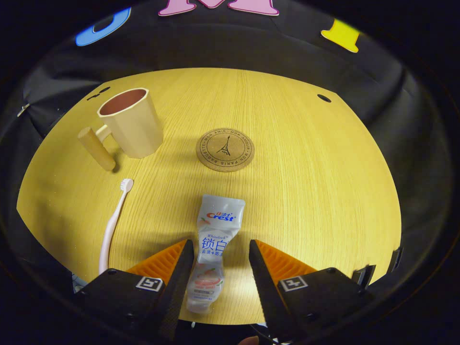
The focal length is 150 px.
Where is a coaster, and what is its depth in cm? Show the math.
Position in the image: (224, 146)
Edge pixels: (196, 149), (254, 149)
Span in pixels = 254 - 196 = 58 px
Real span ≈ 9.4 cm
Depth = focal length · real span / span in pixels = 150 · 9.4 / 58 = 24.3 cm
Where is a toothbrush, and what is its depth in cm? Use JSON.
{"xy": [126, 183], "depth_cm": 19.8}
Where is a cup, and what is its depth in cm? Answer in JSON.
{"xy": [126, 113], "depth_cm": 15.2}
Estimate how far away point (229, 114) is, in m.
0.292
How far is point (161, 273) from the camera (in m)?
0.083
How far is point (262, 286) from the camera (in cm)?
8.1
